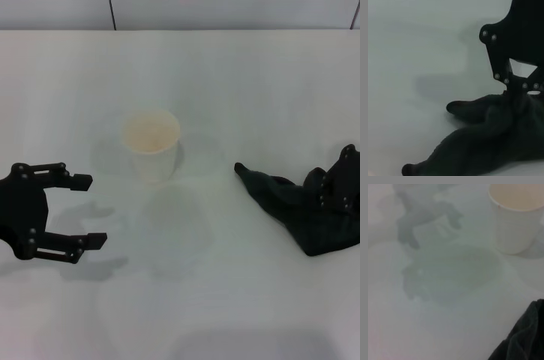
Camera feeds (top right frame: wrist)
The camera depth at the rag seen at (503, 139) is seventeen inches.
The range from the camera to pixel (391, 128) is nineteen inches.
The distance between the lens and pixel (380, 71) is twenty-two inches.
